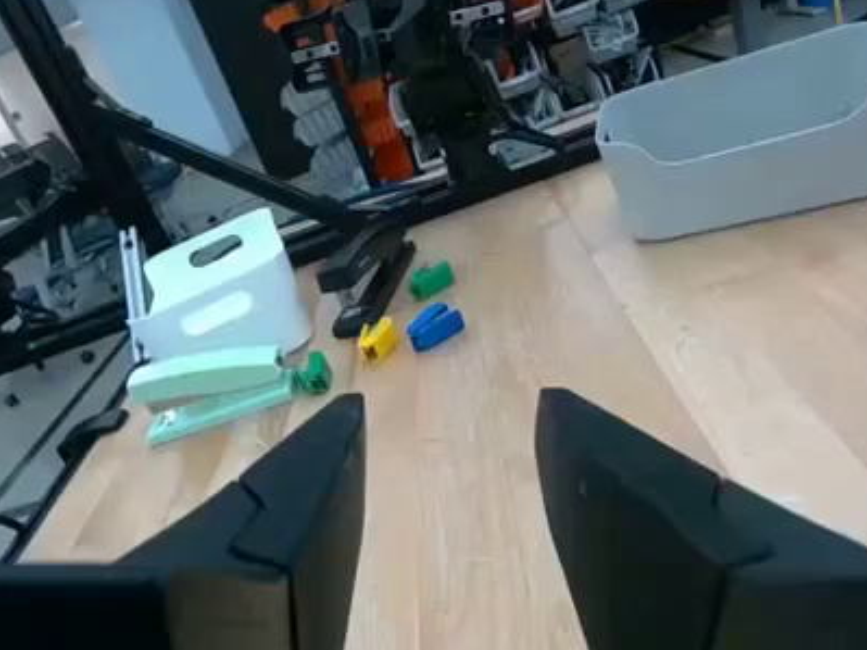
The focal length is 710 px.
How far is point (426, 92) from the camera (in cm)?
67.4
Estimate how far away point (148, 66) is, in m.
4.657
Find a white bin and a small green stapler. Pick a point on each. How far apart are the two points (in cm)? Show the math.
White bin: pixel (809, 98), depth ≈ 53.6 cm
Small green stapler: pixel (216, 383), depth ≈ 50.4 cm
Offset across the image ≈ 49.5 cm
Depth offset = 53.6 - 50.4 = 3.2 cm
Total distance = √(offset across the image² + depth offset²) = √(49.5² + 3.2²) = 49.6 cm
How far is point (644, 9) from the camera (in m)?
2.176
